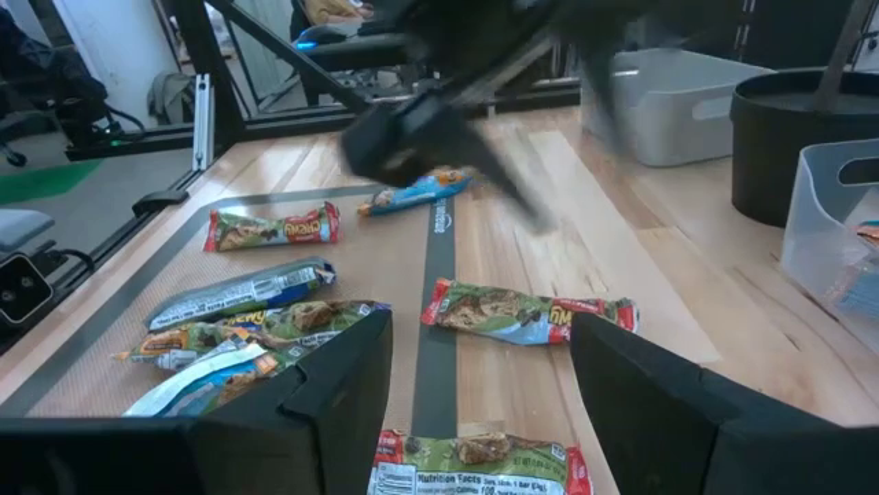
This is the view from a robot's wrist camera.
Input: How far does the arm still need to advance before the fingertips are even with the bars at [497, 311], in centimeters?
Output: 16.3
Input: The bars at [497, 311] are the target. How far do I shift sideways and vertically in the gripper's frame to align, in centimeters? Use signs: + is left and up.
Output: (-2.7, -8.4)
